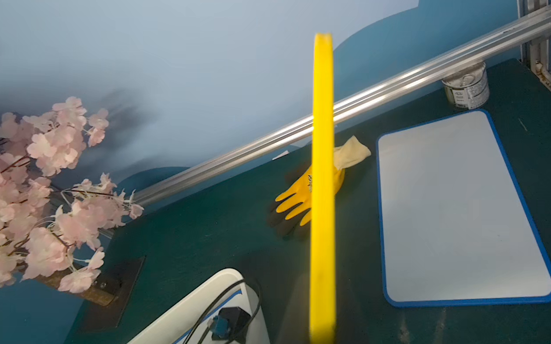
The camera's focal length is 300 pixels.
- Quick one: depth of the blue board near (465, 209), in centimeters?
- 43.9 centimeters
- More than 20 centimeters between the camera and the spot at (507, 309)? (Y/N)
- Y
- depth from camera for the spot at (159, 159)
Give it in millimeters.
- 821 millimeters
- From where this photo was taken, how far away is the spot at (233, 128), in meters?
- 0.735 meters
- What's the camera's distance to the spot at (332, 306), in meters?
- 0.077 meters
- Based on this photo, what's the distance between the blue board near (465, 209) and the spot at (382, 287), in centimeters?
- 17.0 centimeters
